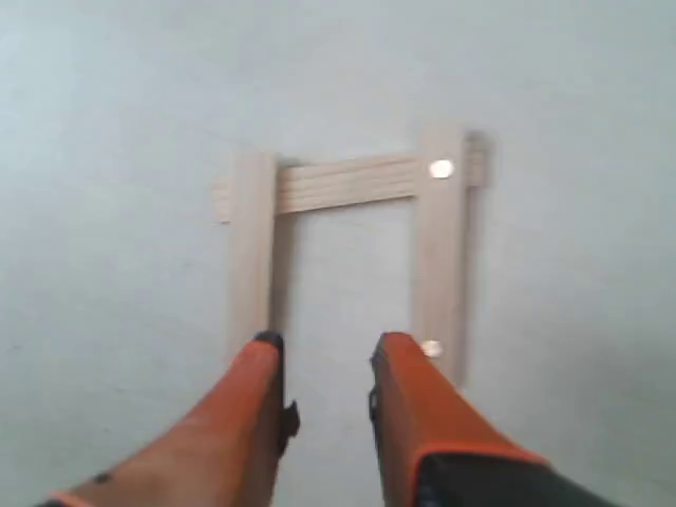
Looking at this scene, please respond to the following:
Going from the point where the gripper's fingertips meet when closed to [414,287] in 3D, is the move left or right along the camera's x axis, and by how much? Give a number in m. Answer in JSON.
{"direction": "right", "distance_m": 0.032}

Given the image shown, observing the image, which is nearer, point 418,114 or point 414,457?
point 414,457

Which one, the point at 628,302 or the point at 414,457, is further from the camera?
the point at 628,302

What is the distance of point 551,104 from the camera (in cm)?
20.2

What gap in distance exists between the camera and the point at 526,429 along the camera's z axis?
219 mm

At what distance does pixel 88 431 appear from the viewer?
0.722 ft

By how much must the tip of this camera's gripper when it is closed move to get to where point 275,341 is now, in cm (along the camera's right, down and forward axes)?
(-1.2, -0.9, -1.3)

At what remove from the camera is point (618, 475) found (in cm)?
22.1

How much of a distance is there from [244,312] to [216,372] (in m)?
0.029

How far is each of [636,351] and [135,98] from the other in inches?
8.83

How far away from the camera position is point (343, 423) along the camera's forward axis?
220 mm

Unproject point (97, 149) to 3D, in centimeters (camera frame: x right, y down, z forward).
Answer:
(-9.4, -3.2, 20.6)

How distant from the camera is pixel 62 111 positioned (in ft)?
0.668

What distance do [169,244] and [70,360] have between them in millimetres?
65

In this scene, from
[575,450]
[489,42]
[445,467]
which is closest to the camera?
[445,467]

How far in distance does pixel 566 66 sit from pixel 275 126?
4.46 inches

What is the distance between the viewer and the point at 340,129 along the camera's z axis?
201 mm

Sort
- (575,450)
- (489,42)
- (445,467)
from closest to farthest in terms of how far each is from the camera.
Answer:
(445,467) → (489,42) → (575,450)

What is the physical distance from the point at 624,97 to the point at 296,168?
0.422 ft

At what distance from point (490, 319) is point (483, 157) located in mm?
66

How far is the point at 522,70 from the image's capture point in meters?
0.200

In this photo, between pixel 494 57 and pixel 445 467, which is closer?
pixel 445 467

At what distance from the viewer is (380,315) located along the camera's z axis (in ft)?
0.700

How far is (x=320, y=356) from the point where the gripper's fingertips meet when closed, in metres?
0.098

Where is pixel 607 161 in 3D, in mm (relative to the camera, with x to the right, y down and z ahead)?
(106, -28, 205)

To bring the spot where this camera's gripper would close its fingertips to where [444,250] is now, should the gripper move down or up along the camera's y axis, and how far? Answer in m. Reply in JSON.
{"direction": "up", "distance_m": 0.025}

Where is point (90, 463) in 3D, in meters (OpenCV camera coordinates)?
(-0.104, 0.097, 0.221)
